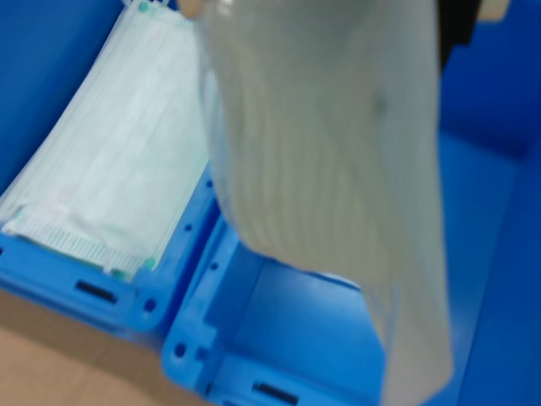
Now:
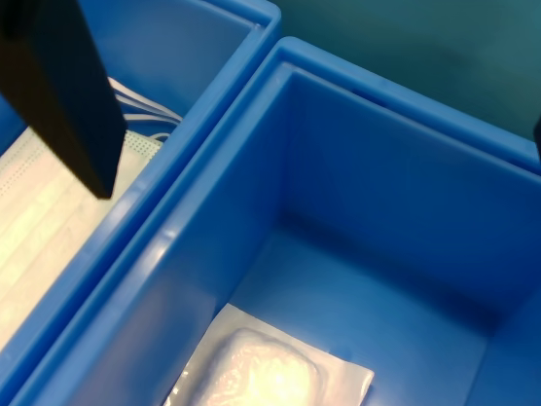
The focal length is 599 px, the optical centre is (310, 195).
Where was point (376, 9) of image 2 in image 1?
out of view
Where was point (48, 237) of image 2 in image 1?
[160, 114]
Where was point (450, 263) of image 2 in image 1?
[490, 99]
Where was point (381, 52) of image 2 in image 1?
out of view
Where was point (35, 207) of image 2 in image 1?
[142, 92]
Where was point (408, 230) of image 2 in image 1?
[455, 75]
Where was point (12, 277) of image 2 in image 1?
[142, 147]
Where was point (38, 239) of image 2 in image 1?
[153, 117]
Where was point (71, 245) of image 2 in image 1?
[181, 119]
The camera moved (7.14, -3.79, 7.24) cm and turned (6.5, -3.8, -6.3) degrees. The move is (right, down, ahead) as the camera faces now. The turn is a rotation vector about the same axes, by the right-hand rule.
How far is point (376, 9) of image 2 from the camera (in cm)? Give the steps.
Same point in image 1: out of view, so can't triangulate
Estimated depth ≈ 27.8 cm
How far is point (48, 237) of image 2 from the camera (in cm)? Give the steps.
Same point in image 1: (160, 114)
Lens distortion: small
Without the rotation = (160, 114) rotated by (-6.5, 3.8, 6.3) degrees = (209, 170)
Shift in x = 209 − 48 = 161 px
Pixels from centre = 209 − 310 = -101 px
Depth = (focal length × move right − pixels from centre × move ahead) ÷ shift = (599 × 7.14 − (-101) × 7.24) ÷ 161 = (4276.86 − (-731.24)) ÷ 161 = 5008.1 ÷ 161 = 31.1 cm
